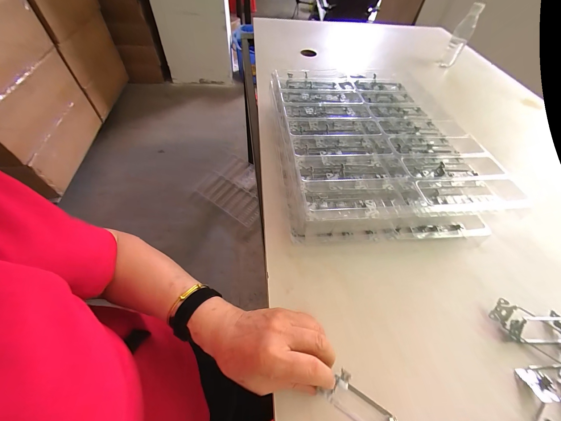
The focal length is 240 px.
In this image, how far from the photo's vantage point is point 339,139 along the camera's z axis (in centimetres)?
42.0

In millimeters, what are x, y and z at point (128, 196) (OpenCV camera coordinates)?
(-863, -81, 1333)

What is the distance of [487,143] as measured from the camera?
2.133 ft

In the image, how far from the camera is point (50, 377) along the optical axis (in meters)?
0.16

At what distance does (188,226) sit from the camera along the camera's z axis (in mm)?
1267

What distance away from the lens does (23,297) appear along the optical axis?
0.531 ft

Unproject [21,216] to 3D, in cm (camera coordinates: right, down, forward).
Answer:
(-22.6, 0.5, 20.6)

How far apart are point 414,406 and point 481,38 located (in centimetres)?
147.9

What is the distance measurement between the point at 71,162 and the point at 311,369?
5.517 feet

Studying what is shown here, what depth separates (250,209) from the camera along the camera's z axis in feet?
4.24

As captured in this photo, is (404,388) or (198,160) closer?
(404,388)

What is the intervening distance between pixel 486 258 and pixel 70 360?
53.8 centimetres

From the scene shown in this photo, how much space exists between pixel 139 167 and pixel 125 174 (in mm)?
91

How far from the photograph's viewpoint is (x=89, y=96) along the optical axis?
1.35m

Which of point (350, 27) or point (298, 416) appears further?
point (350, 27)

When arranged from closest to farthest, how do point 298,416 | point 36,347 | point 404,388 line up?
point 36,347, point 298,416, point 404,388

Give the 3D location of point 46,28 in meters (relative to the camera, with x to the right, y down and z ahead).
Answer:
(-1.114, -0.864, 1.119)

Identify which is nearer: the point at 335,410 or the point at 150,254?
the point at 335,410

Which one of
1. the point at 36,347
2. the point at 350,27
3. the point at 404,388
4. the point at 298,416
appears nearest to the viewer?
the point at 36,347

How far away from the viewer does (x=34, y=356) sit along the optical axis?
15.5cm

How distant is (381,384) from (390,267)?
155 millimetres

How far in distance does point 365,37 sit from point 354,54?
12.0 cm

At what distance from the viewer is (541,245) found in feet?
1.36
